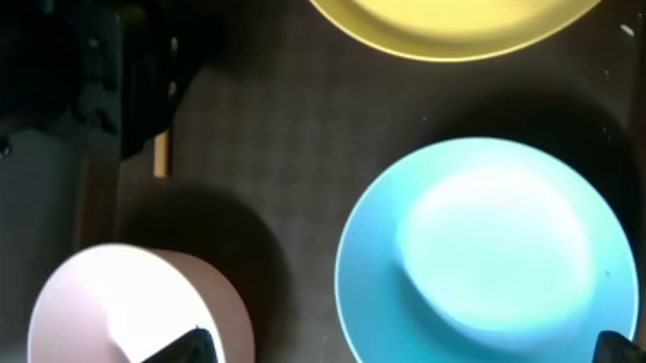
In this photo, of the spot at <140, 24> and the spot at <254, 278>, the one closer to the camera is the spot at <140, 24>.
The estimated depth of the spot at <503, 89> from the camera is 25.0 centimetres.
The z-distance from the camera to the spot at <486, 350> is 25.4 centimetres.
The camera's distance to the spot at <239, 341> comes out to 28.6 centimetres.
The spot at <529, 162> sits 23.2 centimetres from the camera.
The camera's distance to the spot at <336, 46> comes out to 28.4 centimetres.
The spot at <254, 278> and the spot at <529, 162> are 15.8 centimetres apart.
